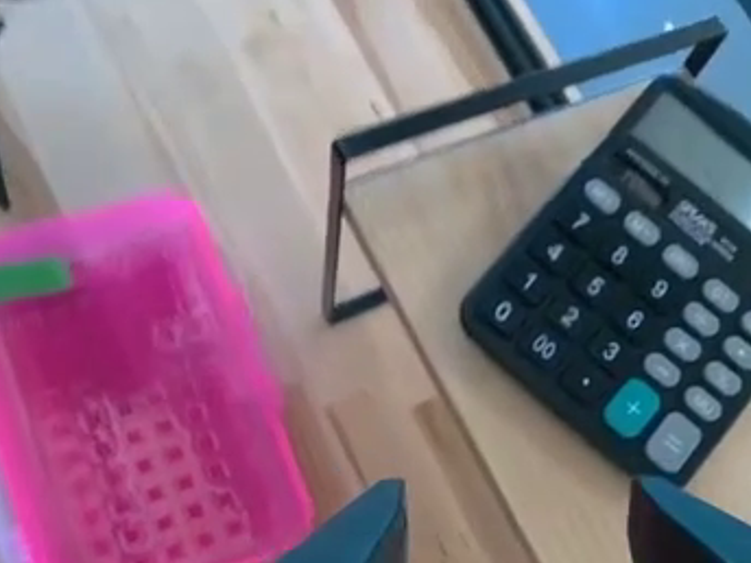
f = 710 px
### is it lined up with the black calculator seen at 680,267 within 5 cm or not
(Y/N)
N

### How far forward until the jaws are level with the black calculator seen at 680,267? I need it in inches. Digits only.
7.8

